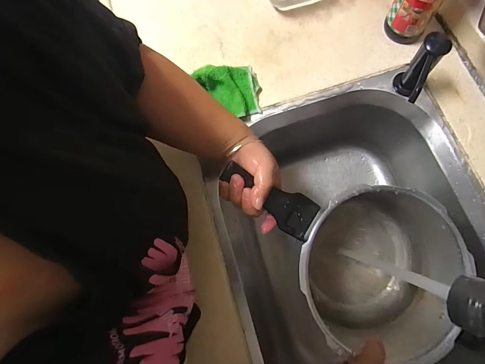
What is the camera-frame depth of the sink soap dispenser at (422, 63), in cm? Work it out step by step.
Edges: (443, 33), (400, 95)
Actual size across the view ≈ 11.5 cm
Apparent size = sqrt((443 - 400)^2 + (95 - 33)^2) = 75 px
Focal length ≈ 300 px
Distance from the camera = focal length * actual size / apparent size = 300 * 11.5 / 75 = 46.0 cm
